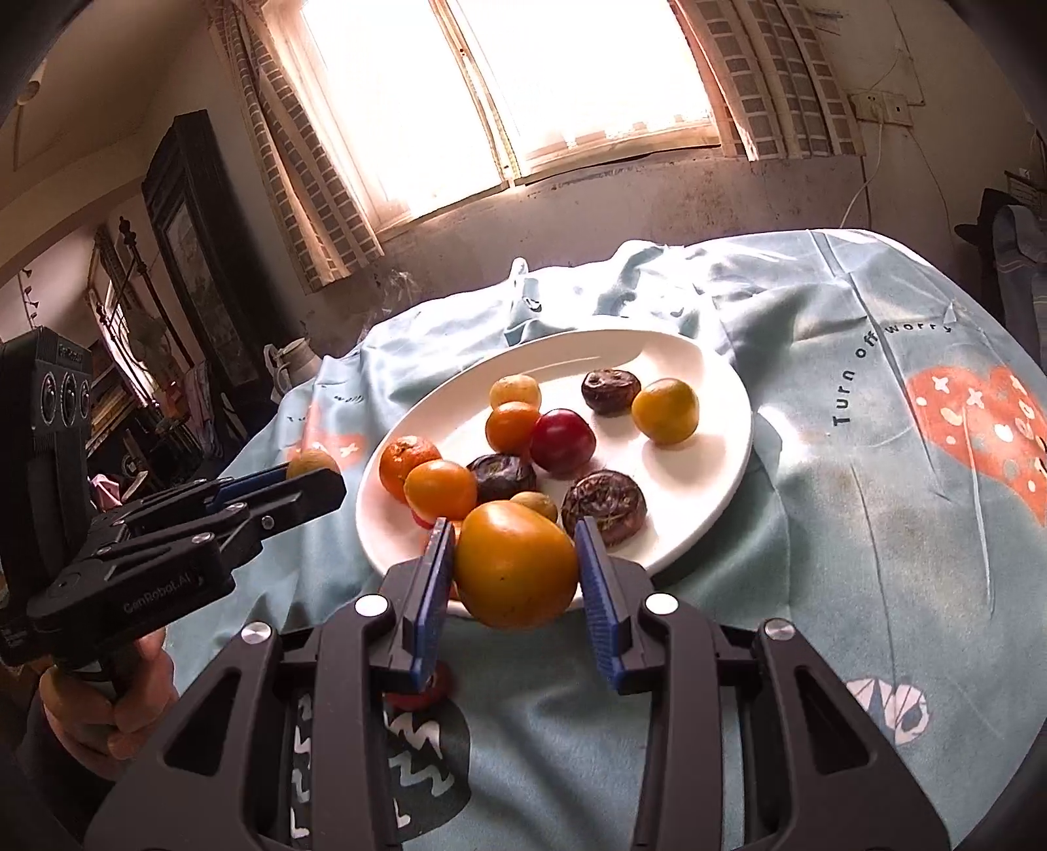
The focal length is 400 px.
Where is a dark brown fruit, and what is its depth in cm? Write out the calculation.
Pixel: (605, 495)
Opposite edges: (565, 496), (644, 518)
Size in the image = sqrt((644 - 565)**2 + (518 - 496)**2) = 82 px
Actual size ~ 4.1 cm
Distance from the camera = focal length * actual size / size in the image = 400 * 4.1 / 82 = 20.0 cm
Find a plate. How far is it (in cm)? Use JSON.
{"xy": [688, 483], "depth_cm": 19.8}
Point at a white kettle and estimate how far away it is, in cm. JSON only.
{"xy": [292, 364], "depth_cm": 97.2}
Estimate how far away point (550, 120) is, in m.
0.781
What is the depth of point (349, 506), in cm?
28.0
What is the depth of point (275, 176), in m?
0.845
